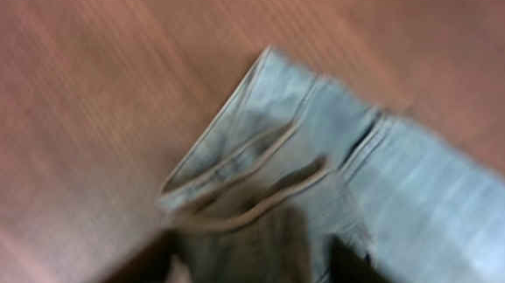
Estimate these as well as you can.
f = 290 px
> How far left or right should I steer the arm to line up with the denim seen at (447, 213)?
right: 151 mm
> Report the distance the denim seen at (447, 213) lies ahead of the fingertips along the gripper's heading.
102 mm
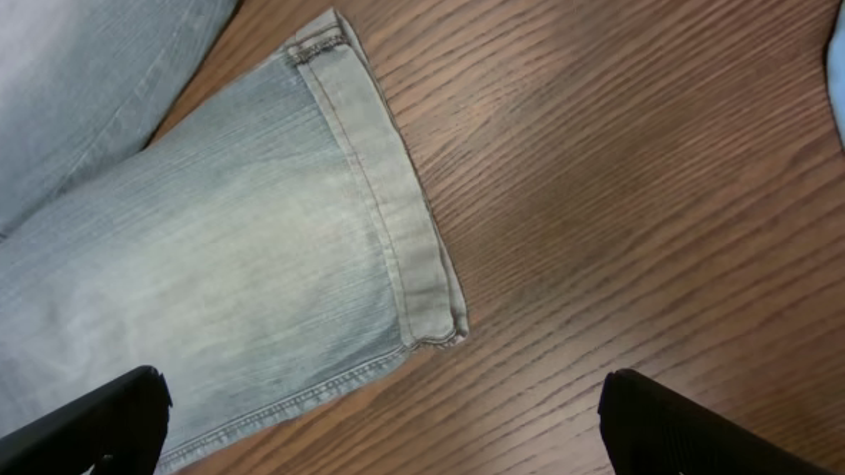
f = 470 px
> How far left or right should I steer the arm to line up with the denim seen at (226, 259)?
left: 103 mm
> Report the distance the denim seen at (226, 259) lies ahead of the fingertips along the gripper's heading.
192 mm
